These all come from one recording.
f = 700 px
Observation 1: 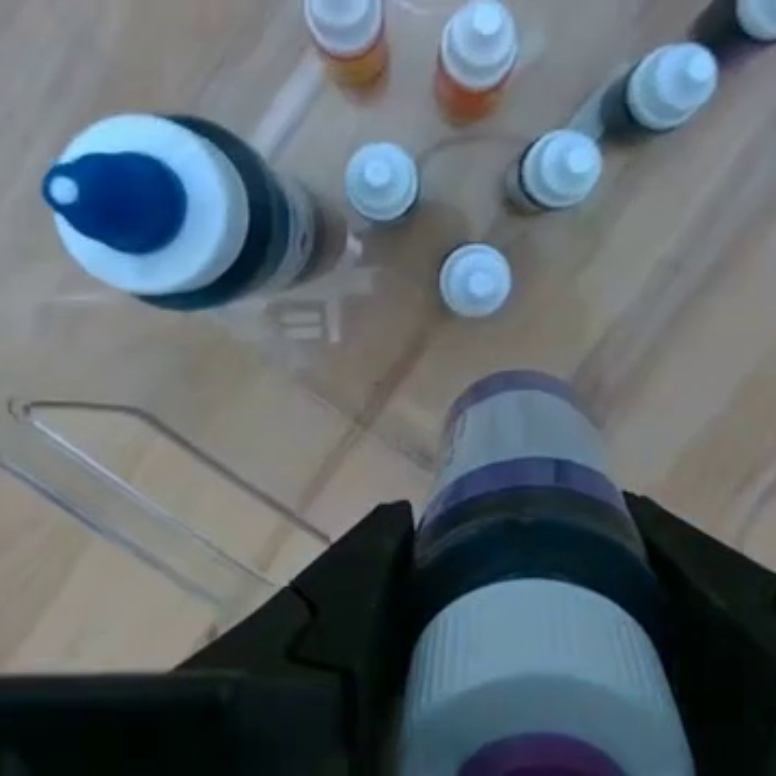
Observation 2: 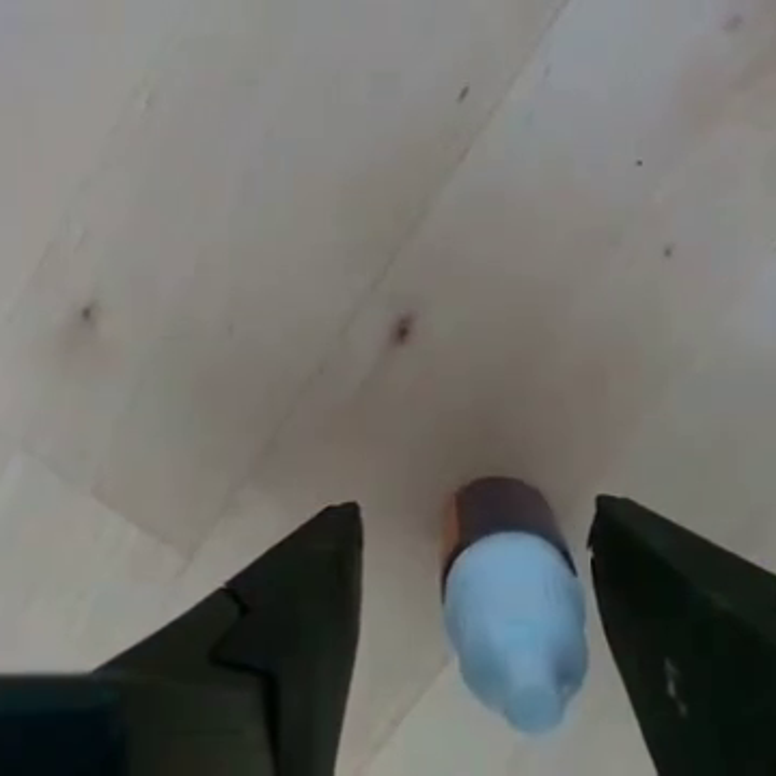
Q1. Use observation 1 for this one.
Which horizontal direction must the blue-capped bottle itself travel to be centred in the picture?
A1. Right

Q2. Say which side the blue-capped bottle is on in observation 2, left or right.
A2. Right

